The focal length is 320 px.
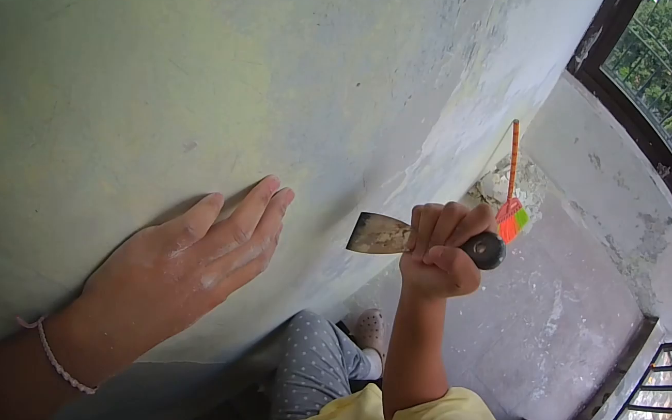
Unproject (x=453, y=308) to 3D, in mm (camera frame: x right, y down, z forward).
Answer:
(457, 391, 1147)

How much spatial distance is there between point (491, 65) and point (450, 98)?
0.081 metres

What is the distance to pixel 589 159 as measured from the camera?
1.016 meters

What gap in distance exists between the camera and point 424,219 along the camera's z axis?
292mm

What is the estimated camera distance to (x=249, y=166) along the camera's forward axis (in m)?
0.195

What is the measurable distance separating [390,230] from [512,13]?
28.2 centimetres

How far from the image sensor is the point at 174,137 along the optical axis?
0.133 meters

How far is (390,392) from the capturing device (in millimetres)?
371

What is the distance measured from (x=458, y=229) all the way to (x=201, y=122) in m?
0.224

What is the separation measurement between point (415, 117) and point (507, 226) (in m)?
1.048

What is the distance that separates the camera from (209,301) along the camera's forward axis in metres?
0.197

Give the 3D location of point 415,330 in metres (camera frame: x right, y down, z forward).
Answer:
(0.083, 0.129, 0.315)

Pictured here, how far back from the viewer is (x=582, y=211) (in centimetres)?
119.4

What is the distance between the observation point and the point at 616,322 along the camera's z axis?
3.248 ft

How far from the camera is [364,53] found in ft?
0.580

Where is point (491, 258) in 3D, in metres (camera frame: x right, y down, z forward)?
(0.132, 0.043, 0.248)

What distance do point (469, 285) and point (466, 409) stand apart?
0.204 metres
